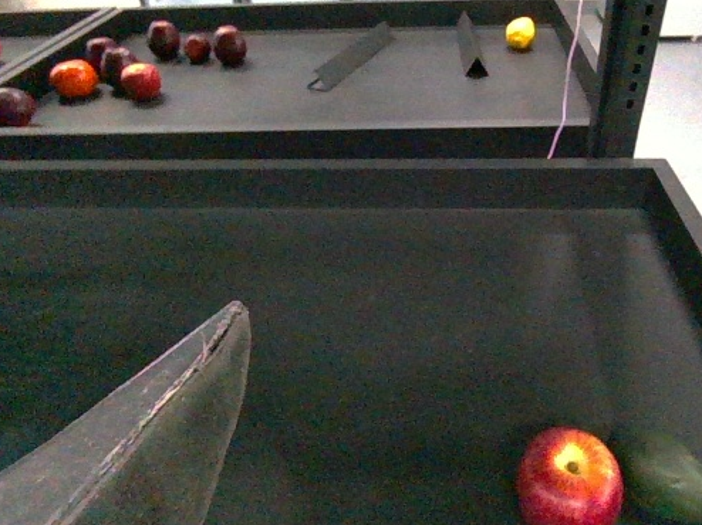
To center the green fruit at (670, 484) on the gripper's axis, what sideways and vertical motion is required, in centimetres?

Right by 17.3 cm, down by 33.8 cm

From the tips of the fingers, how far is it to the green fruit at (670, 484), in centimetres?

Roughly 42.4 cm

